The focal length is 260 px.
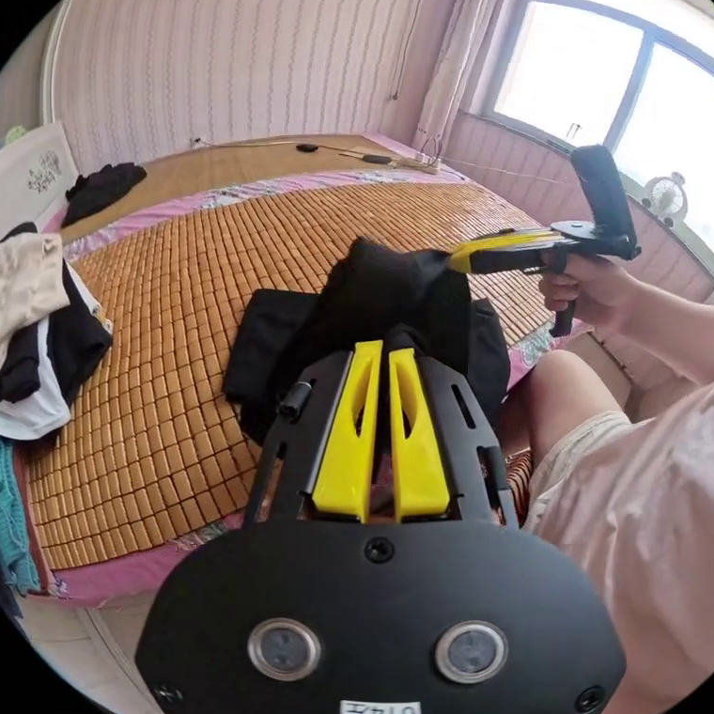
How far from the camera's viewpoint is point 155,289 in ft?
1.64

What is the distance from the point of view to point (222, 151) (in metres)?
1.19

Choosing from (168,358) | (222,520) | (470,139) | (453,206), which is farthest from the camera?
(470,139)

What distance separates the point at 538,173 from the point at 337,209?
1545 mm

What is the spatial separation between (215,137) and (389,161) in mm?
1225

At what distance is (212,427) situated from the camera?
35.5 centimetres

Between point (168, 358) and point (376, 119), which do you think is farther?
point (376, 119)

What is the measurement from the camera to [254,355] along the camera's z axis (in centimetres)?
41.7

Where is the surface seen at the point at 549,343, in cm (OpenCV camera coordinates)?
(47.3, -2.9, 54.3)

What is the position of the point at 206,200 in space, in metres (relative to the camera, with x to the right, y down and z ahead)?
(-0.565, -0.548, 0.778)

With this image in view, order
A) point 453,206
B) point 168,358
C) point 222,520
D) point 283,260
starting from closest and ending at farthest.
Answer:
point 222,520
point 168,358
point 283,260
point 453,206

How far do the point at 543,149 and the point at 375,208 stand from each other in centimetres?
147.1

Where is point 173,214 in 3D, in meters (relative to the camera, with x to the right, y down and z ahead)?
(-0.645, -0.466, 0.709)

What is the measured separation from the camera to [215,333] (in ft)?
1.48

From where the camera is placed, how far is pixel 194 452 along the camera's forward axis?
1.090ft

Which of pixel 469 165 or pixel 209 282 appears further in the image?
pixel 469 165

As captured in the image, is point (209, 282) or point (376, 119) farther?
point (376, 119)

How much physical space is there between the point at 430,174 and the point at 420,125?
1.05 meters

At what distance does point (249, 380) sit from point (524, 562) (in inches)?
15.89

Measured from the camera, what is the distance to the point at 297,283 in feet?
1.82

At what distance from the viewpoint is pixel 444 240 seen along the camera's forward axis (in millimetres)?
737

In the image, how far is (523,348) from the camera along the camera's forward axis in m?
0.52

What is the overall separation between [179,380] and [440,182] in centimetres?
133.6
